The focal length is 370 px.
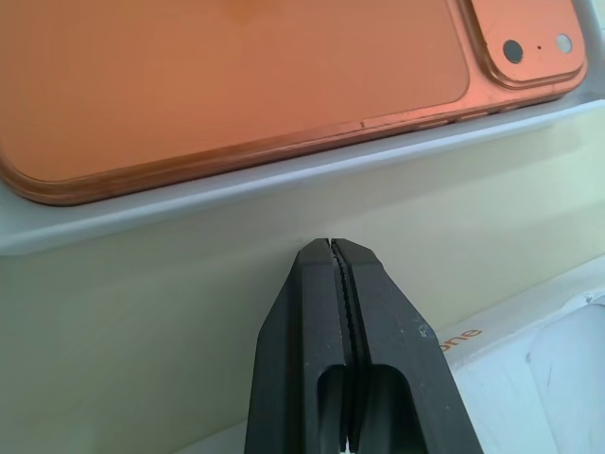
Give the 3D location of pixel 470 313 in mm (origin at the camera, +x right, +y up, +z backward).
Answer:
(51, -26, -109)

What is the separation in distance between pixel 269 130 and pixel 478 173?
2.95 inches

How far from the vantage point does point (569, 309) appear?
108 mm

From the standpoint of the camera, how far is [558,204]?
0.430 feet

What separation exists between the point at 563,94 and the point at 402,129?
63 millimetres

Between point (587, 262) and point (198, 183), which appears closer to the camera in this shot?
point (198, 183)

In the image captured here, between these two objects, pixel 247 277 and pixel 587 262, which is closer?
pixel 247 277

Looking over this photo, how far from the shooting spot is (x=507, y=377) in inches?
4.03

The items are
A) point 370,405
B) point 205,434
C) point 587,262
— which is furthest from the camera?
point 587,262

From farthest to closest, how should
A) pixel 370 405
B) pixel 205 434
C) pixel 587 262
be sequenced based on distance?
pixel 587 262 > pixel 205 434 > pixel 370 405

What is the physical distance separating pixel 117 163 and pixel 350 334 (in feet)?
0.19

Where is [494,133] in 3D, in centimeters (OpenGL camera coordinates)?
(6.2, 2.9, -11.7)

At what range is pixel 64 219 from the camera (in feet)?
0.25

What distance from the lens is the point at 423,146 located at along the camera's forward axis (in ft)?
0.35

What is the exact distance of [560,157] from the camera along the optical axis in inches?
5.20

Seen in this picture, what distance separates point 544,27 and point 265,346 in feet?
0.40

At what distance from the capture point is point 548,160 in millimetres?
131

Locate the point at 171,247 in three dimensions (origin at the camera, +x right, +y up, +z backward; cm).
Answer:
(-3.0, -0.5, -8.9)

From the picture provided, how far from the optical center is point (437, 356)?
0.199ft

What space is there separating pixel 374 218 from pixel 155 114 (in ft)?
0.20

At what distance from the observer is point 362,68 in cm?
9.3

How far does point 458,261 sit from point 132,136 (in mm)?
94
